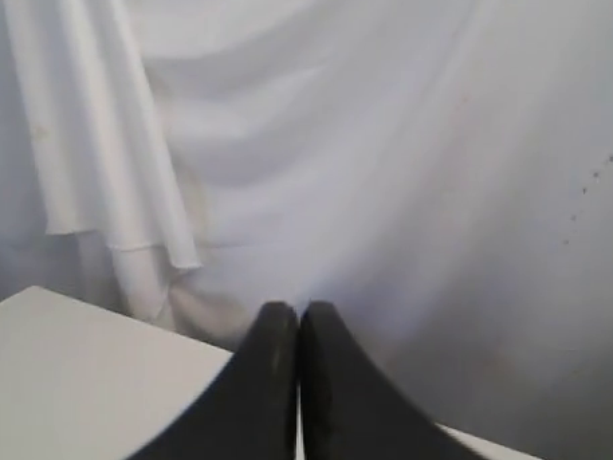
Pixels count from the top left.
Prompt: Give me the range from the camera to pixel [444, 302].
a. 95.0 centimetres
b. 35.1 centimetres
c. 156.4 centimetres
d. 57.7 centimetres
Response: a

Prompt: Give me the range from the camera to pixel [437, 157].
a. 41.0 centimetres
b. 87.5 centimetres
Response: b

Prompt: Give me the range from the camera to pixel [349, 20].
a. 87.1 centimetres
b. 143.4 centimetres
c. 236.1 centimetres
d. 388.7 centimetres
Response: a

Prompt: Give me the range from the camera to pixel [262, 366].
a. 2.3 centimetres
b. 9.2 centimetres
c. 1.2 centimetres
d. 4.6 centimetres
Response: b

